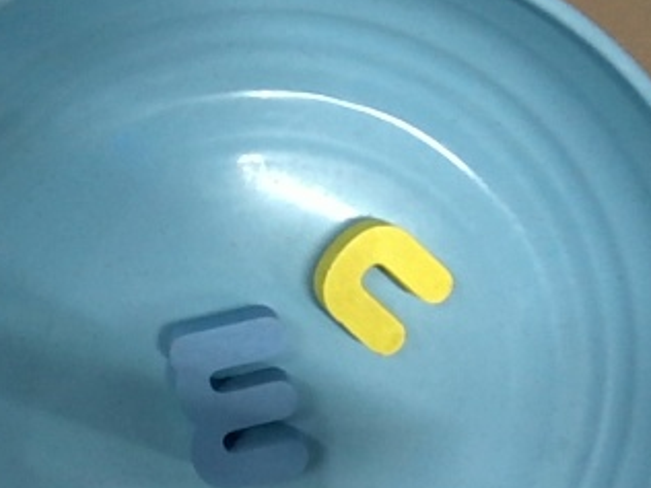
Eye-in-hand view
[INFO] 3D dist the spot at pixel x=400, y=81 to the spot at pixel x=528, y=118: 1.1 inches
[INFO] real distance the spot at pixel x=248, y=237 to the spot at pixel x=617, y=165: 3.0 inches
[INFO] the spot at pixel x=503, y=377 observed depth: 7.2 inches
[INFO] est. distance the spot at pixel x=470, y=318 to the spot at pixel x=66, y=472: 3.6 inches
